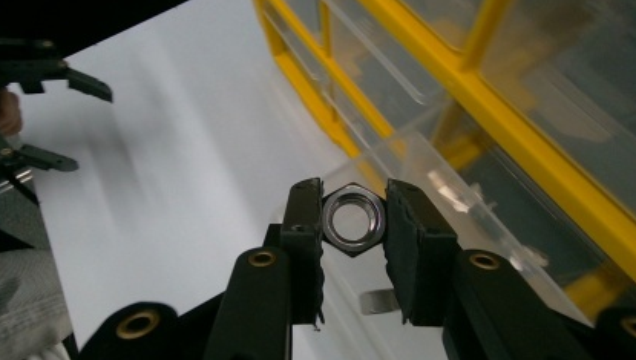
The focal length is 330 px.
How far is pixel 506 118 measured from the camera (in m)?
0.132

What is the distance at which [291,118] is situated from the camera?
1.312 ft

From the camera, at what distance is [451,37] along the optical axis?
14.3 centimetres

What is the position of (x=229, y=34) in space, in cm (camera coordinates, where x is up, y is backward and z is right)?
(20.6, -47.0, -12.5)

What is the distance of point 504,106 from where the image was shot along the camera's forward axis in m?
0.133

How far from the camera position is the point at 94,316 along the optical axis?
33.0 cm

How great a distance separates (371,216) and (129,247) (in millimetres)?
346

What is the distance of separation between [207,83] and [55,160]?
0.200 metres

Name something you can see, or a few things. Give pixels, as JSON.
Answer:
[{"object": "steel hex nut", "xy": [353, 219]}]

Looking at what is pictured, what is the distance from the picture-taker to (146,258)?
0.348m

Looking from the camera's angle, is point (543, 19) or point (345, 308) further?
point (345, 308)

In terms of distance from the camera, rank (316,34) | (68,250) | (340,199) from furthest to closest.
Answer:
(68,250) → (316,34) → (340,199)

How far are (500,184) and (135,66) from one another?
474 mm

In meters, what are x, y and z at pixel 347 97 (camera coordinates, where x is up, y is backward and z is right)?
(0.067, -0.271, 0.024)

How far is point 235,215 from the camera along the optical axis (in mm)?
357

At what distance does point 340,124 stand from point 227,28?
25.2 centimetres

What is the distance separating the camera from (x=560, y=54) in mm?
105

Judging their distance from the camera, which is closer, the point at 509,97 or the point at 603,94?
the point at 603,94
